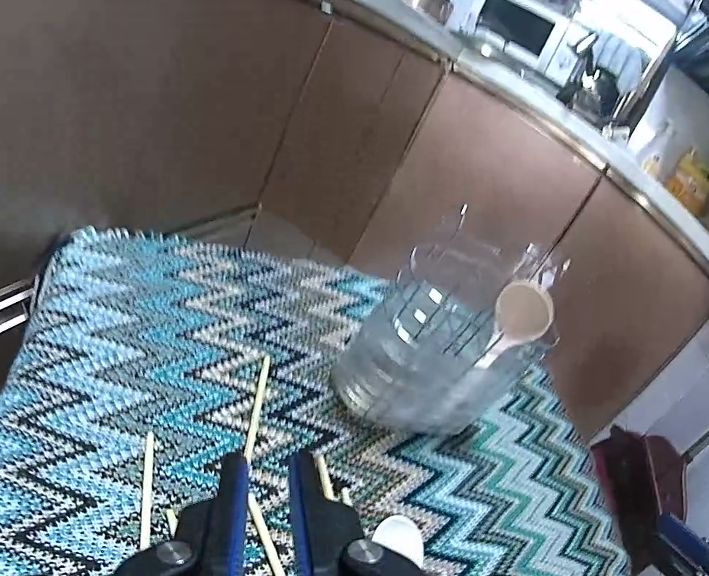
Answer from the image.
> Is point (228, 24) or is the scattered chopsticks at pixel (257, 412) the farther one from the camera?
Point (228, 24)
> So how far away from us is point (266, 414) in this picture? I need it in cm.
31.2 cm
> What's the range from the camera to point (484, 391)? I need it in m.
0.344 m
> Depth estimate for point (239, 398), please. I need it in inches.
12.3 in
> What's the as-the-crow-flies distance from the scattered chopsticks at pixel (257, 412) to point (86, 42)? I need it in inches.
12.4 in
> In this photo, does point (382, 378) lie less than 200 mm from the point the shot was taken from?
No
